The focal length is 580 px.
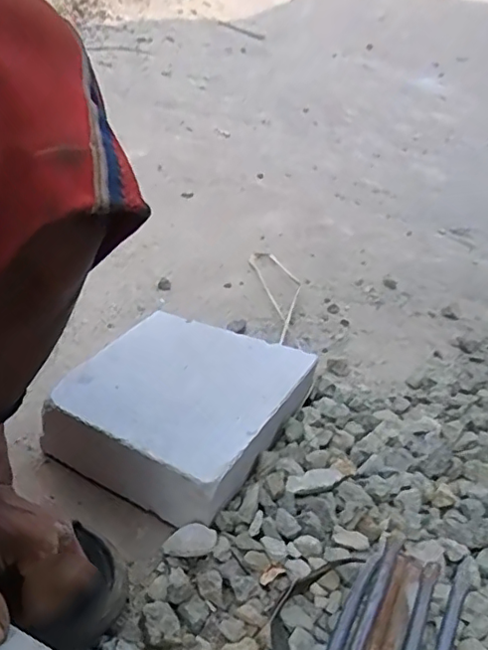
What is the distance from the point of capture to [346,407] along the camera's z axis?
0.674 meters

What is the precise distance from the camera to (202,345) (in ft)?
2.131

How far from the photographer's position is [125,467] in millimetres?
511

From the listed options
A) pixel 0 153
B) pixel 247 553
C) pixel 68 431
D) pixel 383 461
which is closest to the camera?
pixel 0 153

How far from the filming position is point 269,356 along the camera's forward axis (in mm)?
644

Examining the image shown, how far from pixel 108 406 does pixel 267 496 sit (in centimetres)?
17.2

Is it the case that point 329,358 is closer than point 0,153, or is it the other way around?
point 0,153

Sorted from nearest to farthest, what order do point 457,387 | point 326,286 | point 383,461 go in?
point 383,461 → point 457,387 → point 326,286

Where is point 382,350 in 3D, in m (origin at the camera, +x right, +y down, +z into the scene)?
(0.199, 0.042, 0.874)

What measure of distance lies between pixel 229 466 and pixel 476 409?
0.369m

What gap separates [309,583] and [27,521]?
237mm

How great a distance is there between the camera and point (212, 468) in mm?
481

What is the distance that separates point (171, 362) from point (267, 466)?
0.150m

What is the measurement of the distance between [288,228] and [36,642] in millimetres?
933

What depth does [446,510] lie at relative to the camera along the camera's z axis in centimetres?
55.1

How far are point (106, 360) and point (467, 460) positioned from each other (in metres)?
0.388

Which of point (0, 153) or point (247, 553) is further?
point (247, 553)

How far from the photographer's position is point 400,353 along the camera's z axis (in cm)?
87.5

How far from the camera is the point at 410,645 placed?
345 millimetres

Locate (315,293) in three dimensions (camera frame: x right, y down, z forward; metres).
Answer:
(0.115, -0.046, 0.998)

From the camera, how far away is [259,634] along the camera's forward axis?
43.0 centimetres

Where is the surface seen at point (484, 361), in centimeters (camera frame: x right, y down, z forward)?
(34.0, 5.8, 87.0)

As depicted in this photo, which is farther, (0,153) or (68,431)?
(68,431)
